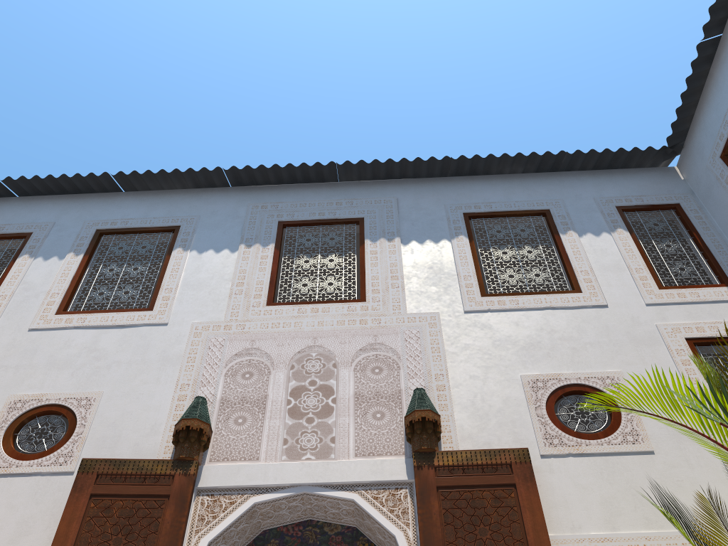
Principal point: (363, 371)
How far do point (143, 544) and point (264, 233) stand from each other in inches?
99.8

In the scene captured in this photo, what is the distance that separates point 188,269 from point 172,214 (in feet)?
2.48

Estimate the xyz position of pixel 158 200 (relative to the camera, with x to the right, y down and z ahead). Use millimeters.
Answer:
(-1643, -1362, 4971)

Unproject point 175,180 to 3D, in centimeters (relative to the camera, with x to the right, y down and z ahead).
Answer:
(-153, -155, 504)

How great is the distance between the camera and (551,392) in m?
3.42

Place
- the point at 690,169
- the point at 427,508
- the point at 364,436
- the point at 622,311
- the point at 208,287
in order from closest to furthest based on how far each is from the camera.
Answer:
the point at 427,508, the point at 364,436, the point at 622,311, the point at 208,287, the point at 690,169

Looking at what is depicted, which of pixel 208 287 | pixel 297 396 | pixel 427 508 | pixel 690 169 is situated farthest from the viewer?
pixel 690 169

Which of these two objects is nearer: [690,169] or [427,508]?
[427,508]

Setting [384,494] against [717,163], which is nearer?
[384,494]

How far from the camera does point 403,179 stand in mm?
5034

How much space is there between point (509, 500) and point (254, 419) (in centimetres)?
140

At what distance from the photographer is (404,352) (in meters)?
3.68

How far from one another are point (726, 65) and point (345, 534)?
4016 mm

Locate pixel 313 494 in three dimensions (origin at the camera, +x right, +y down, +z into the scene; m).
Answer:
(-0.25, 0.60, 3.05)

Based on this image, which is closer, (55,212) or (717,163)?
(717,163)

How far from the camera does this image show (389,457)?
317 cm

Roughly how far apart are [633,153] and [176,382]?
391 centimetres

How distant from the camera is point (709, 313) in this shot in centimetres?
381

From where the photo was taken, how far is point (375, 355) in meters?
3.68

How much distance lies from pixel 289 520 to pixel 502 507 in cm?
108

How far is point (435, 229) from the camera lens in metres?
4.54

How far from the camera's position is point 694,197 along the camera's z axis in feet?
15.3

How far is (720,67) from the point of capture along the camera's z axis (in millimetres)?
4309
